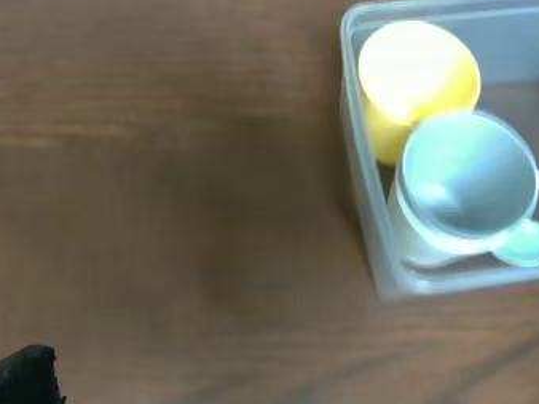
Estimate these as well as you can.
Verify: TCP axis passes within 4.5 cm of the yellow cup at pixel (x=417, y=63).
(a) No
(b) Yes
a
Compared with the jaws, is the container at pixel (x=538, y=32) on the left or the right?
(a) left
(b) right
b
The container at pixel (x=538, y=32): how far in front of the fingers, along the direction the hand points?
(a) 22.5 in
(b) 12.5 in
b
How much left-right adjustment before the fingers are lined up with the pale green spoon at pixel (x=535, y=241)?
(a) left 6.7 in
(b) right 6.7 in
b
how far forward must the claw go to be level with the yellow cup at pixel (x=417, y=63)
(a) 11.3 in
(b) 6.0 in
a
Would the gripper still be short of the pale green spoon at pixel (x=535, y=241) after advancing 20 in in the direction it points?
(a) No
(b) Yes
a
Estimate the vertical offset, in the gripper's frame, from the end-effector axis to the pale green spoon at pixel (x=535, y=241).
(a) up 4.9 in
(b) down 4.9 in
b
